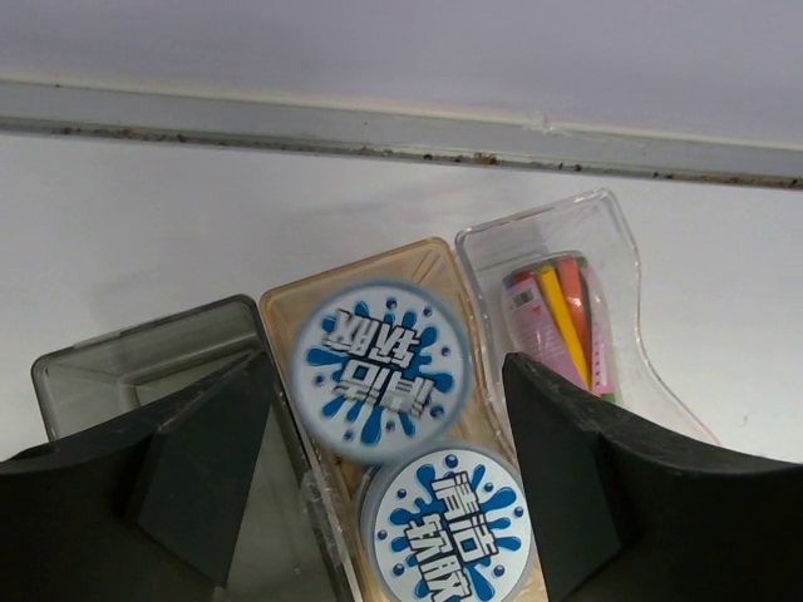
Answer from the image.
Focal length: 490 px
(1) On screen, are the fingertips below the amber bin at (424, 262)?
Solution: Yes
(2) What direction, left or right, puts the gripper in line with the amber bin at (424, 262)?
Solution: Right
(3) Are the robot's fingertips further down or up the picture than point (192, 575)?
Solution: Up
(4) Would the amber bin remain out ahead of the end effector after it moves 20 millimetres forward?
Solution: Yes
